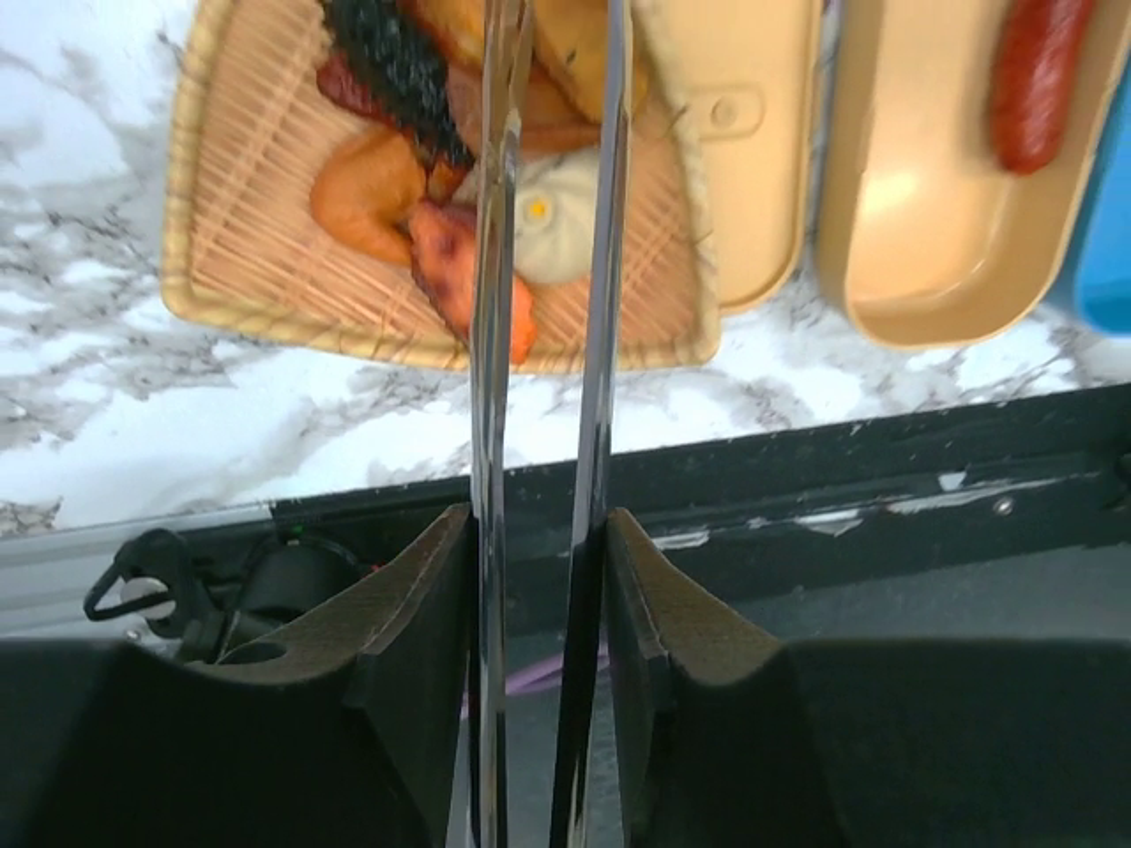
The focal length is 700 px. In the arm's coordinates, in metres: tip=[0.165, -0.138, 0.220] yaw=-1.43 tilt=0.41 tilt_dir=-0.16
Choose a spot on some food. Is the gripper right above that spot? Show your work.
Food: at (1043, 36)
Going straight down, the gripper lands at: (506, 306)
Offset right in the image: about 0.222 m
Offset up in the image: about 0.100 m
Image right, in the arm's axes = (cos(yaw), sin(yaw)) = (cos(-1.43), sin(-1.43)) = (0.140, -0.990)
Image up, in the arm's axes = (-sin(yaw), cos(yaw)) = (0.990, 0.140)
Move = offset right * image right + offset up * image up = 0.222 * (0.140, -0.990) + 0.100 * (0.990, 0.140) = (0.130, -0.206) m
Target = tip + move = (0.165, -0.138) + (0.130, -0.206) = (0.295, -0.344) m
Length of the move = sqrt(0.130^2 + (-0.206)^2) = 0.244 m
Lined up (within 0.02 m)? 0.244 >= 0.02, so no
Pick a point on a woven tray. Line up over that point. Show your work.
Woven tray: at (250, 265)
Going straight down, the gripper lands at: (506, 306)
Offset right in the image: about -0.105 m
Offset up in the image: about 0.015 m
Image right, in the arm's axes = (cos(yaw), sin(yaw)) = (cos(-1.43), sin(-1.43)) = (0.140, -0.990)
Image up, in the arm's axes = (-sin(yaw), cos(yaw)) = (0.990, 0.140)
Move = offset right * image right + offset up * image up = -0.105 * (0.140, -0.990) + 0.015 * (0.990, 0.140) = (0.000, 0.106) m
Target = tip + move = (0.165, -0.138) + (0.000, 0.106) = (0.165, -0.032) m
Length of the move = sqrt(0.000^2 + 0.106^2) = 0.106 m
Already lined up (within 0.02 m)? 0.106 >= 0.02, so no
